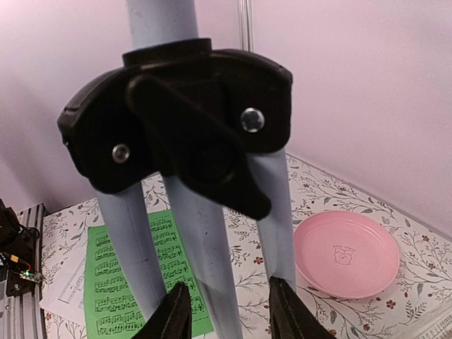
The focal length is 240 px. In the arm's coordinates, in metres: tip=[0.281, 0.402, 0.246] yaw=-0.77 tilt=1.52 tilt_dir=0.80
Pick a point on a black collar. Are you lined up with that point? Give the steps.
Black collar: pixel (176, 134)
Where the gripper would land if lowered straight down: (230, 291)
Offset right in the picture ≈ -0.009 m
Offset up in the picture ≈ -0.002 m
Picture right, in the arm's axes = (cos(yaw), sin(yaw)) = (cos(-0.77), sin(-0.77)) = (0.718, -0.696)
Picture up, in the arm's axes = (-sin(yaw), cos(yaw)) = (0.696, 0.718)
Move = offset right × picture right + offset up × picture up = -0.009 × (0.718, -0.696) + (-0.002) × (0.696, 0.718) = (-0.008, 0.005) m
New position = tip + move = (0.281, 0.402) + (-0.008, 0.005) = (0.273, 0.407) m
Distance to move = √((-0.008)² + 0.005²) = 0.009 m
Lined up (within 0.02 m)? 0.009 < 0.02, so yes
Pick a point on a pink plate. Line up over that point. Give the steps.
Pink plate: pixel (346, 254)
Where the gripper would land if lowered straight down: (230, 291)
Offset right in the picture ≈ 0.193 m
Offset up in the picture ≈ 0.195 m
Picture right, in the arm's axes = (cos(yaw), sin(yaw)) = (cos(-0.77), sin(-0.77)) = (0.718, -0.696)
Picture up, in the arm's axes = (-sin(yaw), cos(yaw)) = (0.696, 0.718)
Move = offset right × picture right + offset up × picture up = 0.193 × (0.718, -0.696) + 0.195 × (0.696, 0.718) = (0.274, 0.006) m
New position = tip + move = (0.281, 0.402) + (0.274, 0.006) = (0.555, 0.408) m
Distance to move = √(0.274² + 0.006²) = 0.274 m
Already lined up (within 0.02 m)? 0.274 ≥ 0.02, so no
